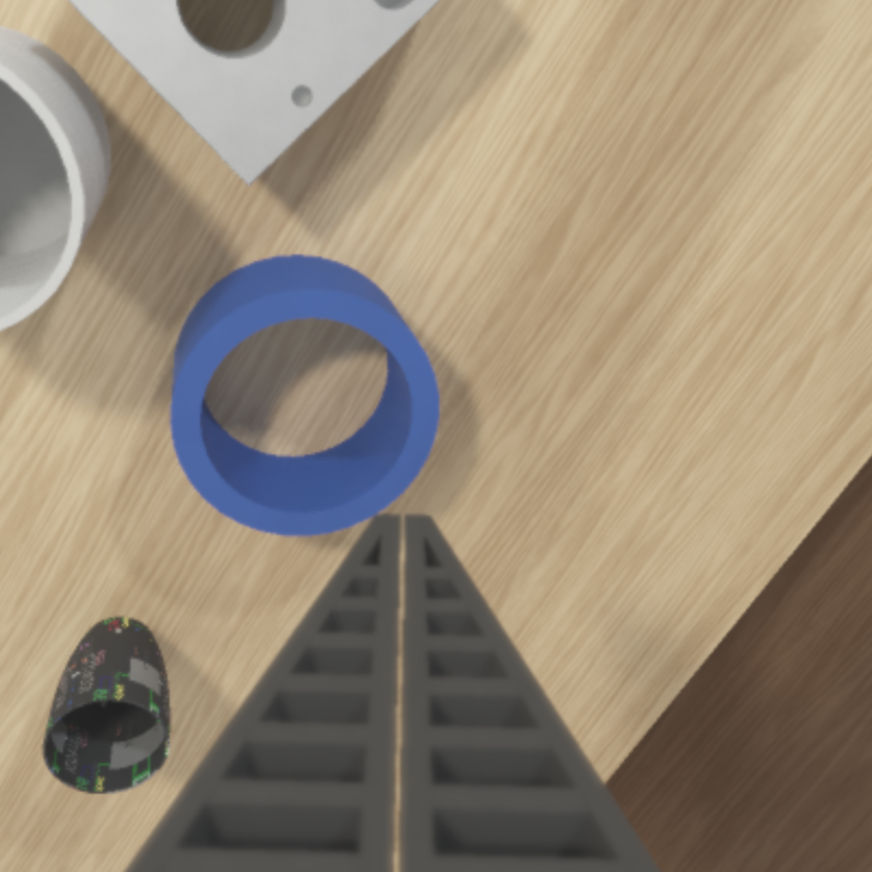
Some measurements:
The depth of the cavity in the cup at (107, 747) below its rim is 0.060 m.
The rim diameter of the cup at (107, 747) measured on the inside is 0.044 m.
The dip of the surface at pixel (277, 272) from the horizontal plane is 90°.
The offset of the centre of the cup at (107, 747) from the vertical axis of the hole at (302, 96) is 0.248 m.
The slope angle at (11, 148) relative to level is 0°.
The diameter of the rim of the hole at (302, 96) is 0.007 m.
